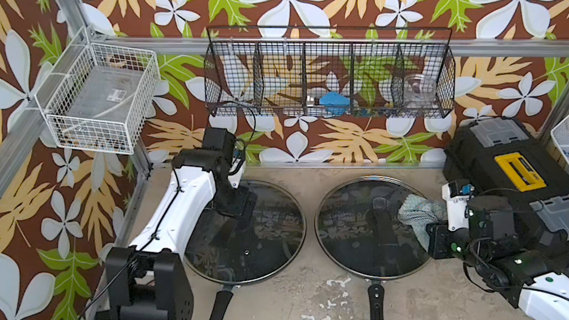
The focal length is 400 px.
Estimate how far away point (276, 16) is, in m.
0.911
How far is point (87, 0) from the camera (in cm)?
88.8
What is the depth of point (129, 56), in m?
0.935
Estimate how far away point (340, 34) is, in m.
0.947
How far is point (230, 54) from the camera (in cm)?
95.0
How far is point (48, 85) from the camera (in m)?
0.804
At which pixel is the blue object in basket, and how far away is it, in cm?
(336, 102), 96.2 cm
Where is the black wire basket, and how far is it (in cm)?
(305, 71), 99.7 cm
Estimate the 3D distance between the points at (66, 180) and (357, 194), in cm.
74.0
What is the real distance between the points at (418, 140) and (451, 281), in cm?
44.2
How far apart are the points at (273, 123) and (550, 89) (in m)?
0.750
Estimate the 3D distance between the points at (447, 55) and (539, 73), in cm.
28.1
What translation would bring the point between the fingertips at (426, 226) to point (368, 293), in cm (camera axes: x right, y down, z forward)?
-11.6, 15.1, 4.0
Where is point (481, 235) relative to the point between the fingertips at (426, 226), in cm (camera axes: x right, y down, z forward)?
3.3, 0.5, -20.2
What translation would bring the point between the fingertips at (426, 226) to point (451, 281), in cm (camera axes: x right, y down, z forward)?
9.9, 14.3, 14.2
